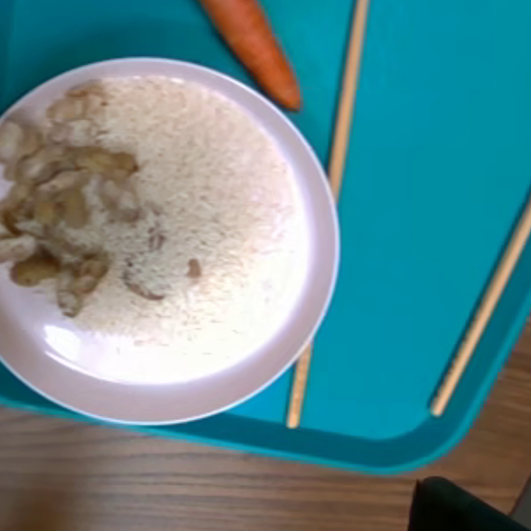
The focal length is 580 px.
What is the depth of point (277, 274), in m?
0.297
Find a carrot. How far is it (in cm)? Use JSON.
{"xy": [254, 30], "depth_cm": 24.2}
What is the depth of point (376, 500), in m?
0.372
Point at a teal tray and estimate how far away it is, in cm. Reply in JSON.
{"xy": [487, 41], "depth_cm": 26.4}
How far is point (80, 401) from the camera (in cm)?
30.6
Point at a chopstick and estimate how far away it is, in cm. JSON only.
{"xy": [346, 103], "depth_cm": 26.8}
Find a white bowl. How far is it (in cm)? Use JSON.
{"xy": [55, 357], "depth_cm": 30.6}
